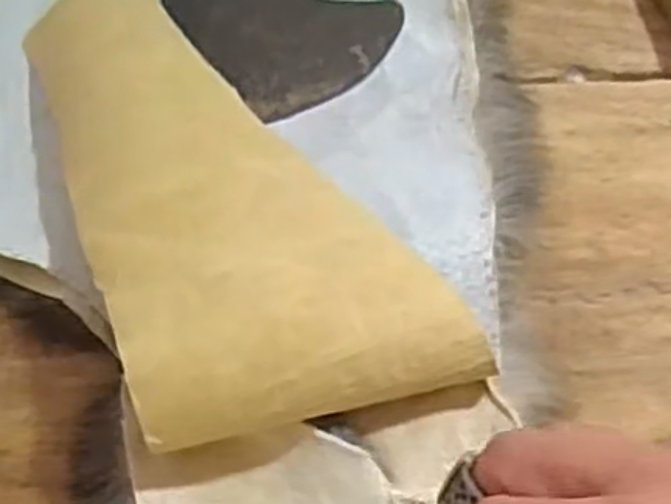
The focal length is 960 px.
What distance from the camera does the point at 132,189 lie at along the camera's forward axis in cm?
32.9

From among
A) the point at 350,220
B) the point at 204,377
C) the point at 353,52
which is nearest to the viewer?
the point at 204,377

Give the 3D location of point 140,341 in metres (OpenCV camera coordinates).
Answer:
(-0.059, 0.027, 0.290)

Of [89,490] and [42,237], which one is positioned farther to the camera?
[42,237]

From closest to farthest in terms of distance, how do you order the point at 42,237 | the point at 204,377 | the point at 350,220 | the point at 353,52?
the point at 204,377 < the point at 350,220 < the point at 42,237 < the point at 353,52

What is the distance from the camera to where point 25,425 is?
32.8cm

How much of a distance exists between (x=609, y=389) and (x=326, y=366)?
102mm

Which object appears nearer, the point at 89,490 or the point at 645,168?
the point at 89,490

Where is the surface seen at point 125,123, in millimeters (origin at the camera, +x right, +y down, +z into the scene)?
(-76, -46, 352)

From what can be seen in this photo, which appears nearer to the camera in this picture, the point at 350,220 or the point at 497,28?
the point at 350,220

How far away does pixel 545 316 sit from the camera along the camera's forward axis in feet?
1.109

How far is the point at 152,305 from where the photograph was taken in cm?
29.8

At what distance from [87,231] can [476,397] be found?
0.457ft

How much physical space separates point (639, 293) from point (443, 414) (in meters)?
0.094

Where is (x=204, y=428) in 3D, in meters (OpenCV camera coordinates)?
(-0.039, 0.053, 0.285)

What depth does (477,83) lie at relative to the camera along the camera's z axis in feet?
1.219

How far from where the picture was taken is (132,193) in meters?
0.328

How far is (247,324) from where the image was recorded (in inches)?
11.54

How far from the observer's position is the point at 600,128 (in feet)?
1.244

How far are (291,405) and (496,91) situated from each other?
6.12 inches

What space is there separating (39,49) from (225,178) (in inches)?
4.75

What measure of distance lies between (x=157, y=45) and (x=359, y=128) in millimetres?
87

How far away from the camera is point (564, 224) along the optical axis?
354 mm
